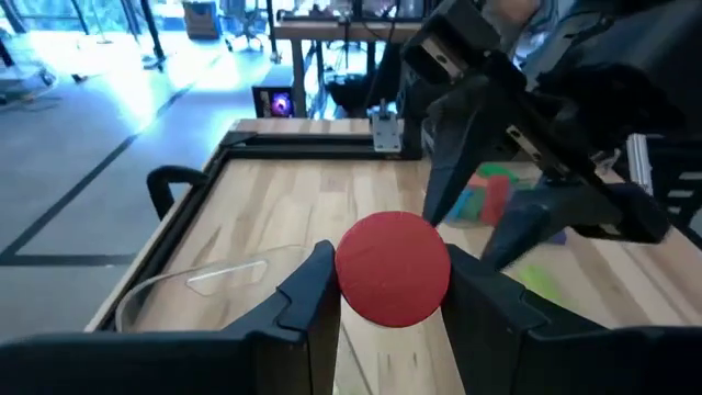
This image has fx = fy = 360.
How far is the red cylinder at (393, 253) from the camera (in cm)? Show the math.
Actual span ≈ 3.0 cm
Endpoints: (393, 211), (393, 327)
Apparent span = 327 - 211 = 116 px
Depth = focal length · actual span / apparent span = 360 · 3.0 / 116 = 9.3 cm
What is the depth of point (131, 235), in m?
1.82
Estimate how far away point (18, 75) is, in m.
3.39
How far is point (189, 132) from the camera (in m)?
2.79
